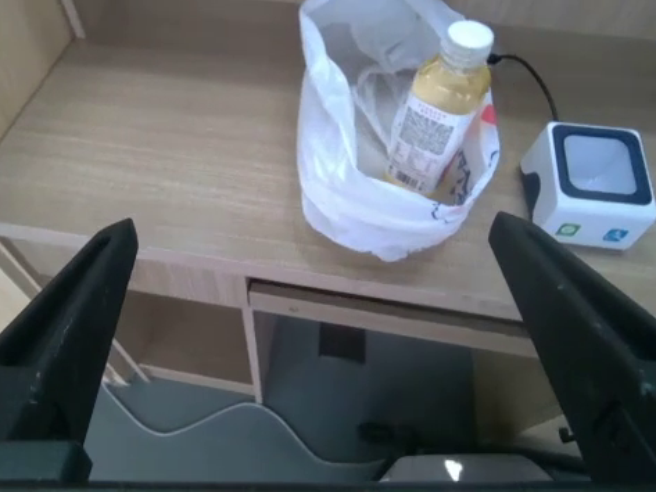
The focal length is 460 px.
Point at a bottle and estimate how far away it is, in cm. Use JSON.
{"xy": [452, 81], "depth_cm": 37.6}
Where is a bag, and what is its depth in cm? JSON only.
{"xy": [369, 32], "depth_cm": 56.3}
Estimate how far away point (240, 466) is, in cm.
96.9
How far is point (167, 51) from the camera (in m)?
0.622
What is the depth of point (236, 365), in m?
0.975
